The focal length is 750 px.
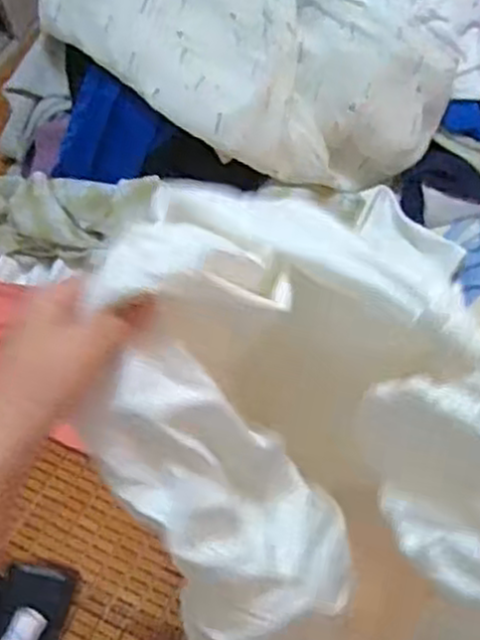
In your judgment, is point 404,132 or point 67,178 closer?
point 404,132

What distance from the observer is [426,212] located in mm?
1008

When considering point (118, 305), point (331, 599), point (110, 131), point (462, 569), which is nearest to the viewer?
point (118, 305)

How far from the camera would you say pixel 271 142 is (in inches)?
39.55

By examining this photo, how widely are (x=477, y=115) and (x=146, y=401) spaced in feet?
2.492

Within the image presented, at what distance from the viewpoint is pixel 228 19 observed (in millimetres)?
1004

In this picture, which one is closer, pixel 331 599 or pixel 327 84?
pixel 331 599

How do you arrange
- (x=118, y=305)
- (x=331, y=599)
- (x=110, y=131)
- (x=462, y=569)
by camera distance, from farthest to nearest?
(x=110, y=131), (x=331, y=599), (x=462, y=569), (x=118, y=305)

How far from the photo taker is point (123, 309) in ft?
1.359

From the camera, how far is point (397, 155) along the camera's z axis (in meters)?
1.005

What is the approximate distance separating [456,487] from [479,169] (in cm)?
63.3

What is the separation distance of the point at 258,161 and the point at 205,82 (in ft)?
0.396

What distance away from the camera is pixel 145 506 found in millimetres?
443

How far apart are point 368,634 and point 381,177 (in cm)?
59.0

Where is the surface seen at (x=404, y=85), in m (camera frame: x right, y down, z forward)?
(0.214, -0.301, 0.991)

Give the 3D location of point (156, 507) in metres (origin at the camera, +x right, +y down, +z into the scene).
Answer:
(-0.050, 0.113, 0.445)

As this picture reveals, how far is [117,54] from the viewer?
3.384ft

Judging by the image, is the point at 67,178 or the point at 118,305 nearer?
the point at 118,305

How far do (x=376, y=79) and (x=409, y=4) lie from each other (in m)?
0.109

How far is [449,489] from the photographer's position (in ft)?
1.639

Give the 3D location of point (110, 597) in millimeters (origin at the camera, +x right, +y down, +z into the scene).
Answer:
(-151, 326, 865)

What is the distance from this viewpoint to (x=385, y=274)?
0.435m

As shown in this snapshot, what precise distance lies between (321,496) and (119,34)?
726 millimetres
